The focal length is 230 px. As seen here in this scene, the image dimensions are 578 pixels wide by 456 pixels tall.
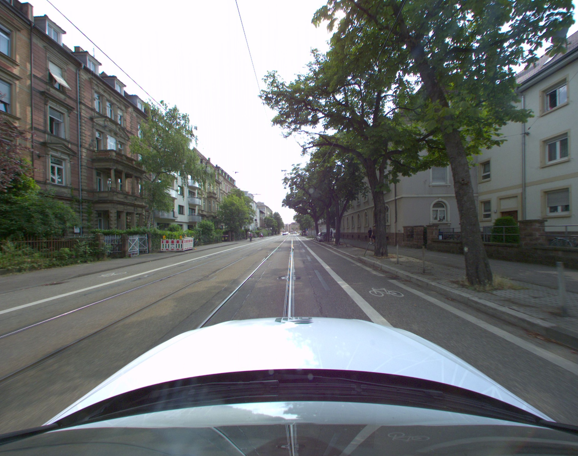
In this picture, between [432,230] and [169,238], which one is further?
[169,238]

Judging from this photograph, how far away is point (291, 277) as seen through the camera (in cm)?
760

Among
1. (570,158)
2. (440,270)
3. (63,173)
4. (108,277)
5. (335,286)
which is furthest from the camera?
(63,173)

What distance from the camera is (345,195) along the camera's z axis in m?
23.7

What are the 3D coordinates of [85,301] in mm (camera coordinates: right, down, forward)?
(-4798, 1731, 5397)

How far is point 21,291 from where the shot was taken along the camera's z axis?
693cm

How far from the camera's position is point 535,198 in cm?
1385

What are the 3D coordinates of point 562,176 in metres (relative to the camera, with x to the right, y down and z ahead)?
(15.06, -2.77, 12.41)

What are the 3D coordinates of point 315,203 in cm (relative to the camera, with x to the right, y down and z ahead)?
(447, -402, 3787)

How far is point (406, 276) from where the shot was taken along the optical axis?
7.52 meters

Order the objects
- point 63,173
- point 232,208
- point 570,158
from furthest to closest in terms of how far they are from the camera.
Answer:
point 232,208, point 63,173, point 570,158

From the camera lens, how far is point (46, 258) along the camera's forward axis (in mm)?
10499

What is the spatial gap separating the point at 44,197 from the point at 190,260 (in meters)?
9.02

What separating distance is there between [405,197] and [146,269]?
18.1 m

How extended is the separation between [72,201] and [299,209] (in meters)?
31.4

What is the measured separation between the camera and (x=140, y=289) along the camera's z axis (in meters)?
6.44

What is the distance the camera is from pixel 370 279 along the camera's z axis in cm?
729

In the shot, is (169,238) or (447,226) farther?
(169,238)

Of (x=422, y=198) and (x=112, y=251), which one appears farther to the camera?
(x=422, y=198)

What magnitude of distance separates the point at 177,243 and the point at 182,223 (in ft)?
57.6

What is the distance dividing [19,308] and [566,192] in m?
22.8

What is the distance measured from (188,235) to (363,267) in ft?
67.0

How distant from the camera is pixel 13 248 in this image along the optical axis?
32.9ft
